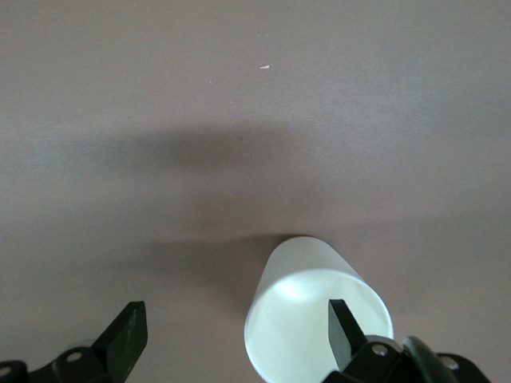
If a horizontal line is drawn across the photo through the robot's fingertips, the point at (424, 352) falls below it.
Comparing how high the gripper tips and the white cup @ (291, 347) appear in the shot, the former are higher.
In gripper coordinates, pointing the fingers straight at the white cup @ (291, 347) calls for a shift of 1.3 inches to the right and 1.6 inches down.
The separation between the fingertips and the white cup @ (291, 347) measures 2.2 inches.
